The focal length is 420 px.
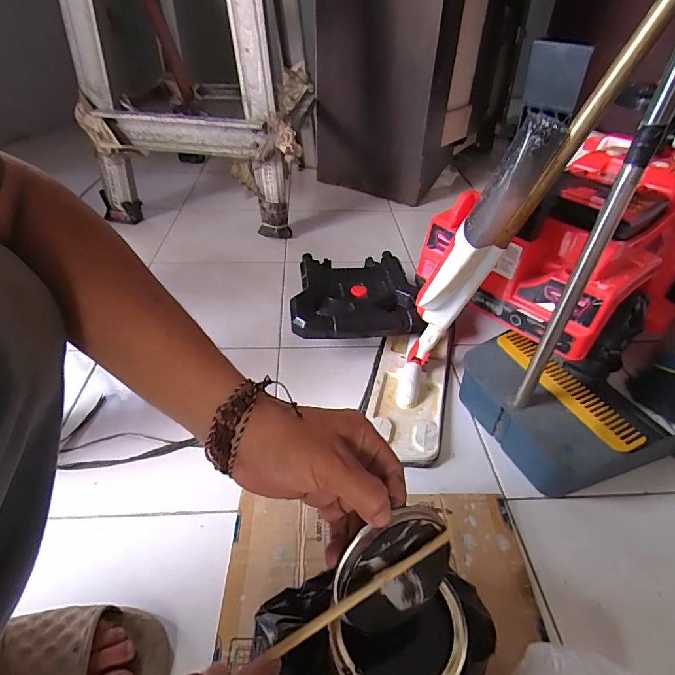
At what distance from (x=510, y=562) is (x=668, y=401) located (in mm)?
395

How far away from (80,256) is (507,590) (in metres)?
0.501

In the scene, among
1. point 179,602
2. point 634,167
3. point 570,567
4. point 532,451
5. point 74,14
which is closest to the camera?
point 634,167

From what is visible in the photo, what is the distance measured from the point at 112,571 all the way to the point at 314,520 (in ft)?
0.731

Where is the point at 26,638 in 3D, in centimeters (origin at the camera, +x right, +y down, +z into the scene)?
(-26.8, 25.9, 36.1)

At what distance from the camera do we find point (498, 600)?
43.7 cm

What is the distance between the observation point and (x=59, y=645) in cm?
36.3

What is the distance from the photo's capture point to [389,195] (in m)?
1.341

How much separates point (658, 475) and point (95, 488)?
0.756m

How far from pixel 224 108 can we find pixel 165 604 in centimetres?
143.2

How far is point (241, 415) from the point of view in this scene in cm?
24.6

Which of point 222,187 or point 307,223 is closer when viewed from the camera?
point 307,223

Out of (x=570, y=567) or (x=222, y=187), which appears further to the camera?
(x=222, y=187)

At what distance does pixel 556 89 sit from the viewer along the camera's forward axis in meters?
0.478

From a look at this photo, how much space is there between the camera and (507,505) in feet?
1.732

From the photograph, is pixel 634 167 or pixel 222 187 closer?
pixel 634 167

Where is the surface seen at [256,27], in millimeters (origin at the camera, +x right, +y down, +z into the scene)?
(-170, -647, 872)

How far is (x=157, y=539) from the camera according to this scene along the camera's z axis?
483 mm

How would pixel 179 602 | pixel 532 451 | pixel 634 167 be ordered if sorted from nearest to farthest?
pixel 634 167
pixel 179 602
pixel 532 451

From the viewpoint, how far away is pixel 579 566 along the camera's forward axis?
48.5cm

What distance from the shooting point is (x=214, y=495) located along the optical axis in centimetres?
52.2

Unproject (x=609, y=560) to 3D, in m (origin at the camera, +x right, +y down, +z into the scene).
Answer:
(0.321, 0.263, 0.493)

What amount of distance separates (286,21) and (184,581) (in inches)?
55.83
